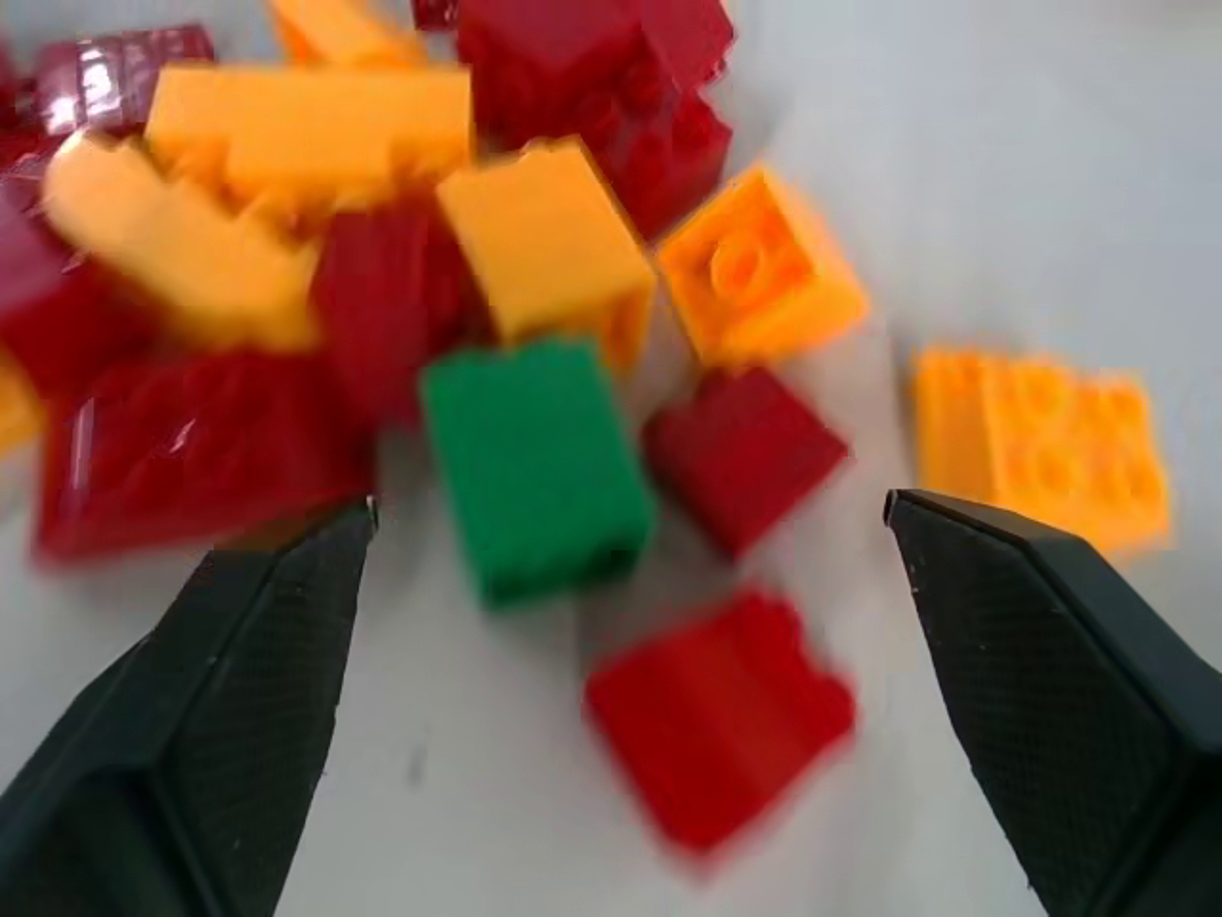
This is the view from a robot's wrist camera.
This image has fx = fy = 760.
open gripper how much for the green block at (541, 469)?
~0.030m
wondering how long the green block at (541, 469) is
~0.042m
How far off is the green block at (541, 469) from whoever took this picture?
~0.123m
